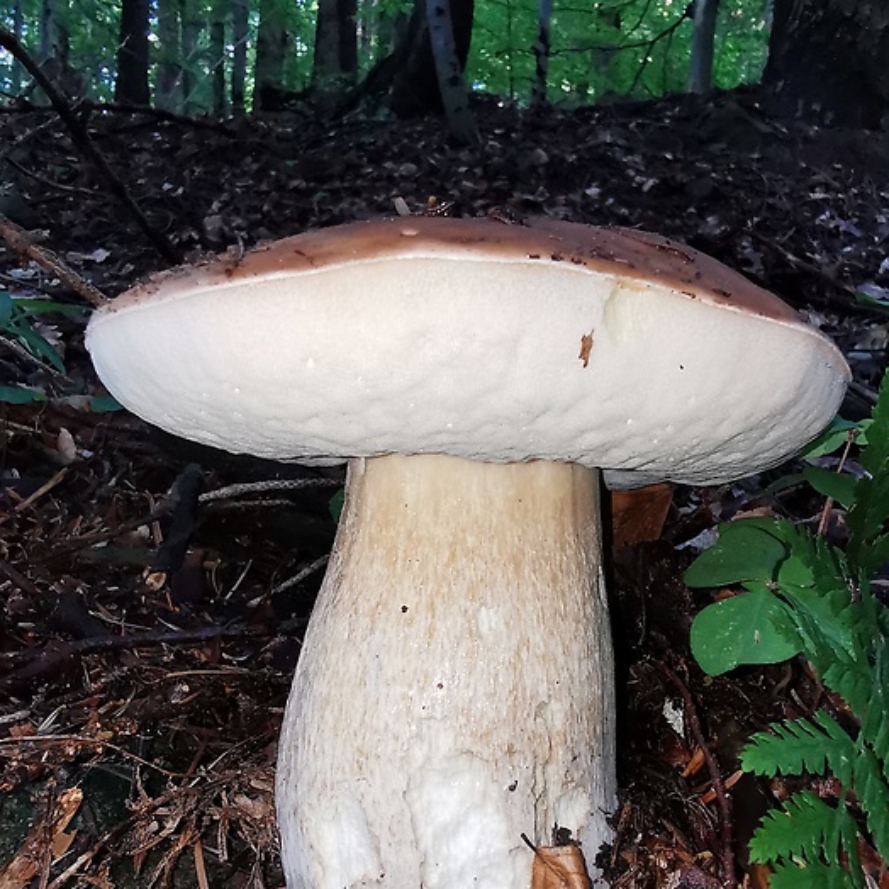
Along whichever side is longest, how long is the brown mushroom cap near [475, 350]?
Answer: about 14.9 cm
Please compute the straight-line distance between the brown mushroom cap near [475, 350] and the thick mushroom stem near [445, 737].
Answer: about 10.2 cm
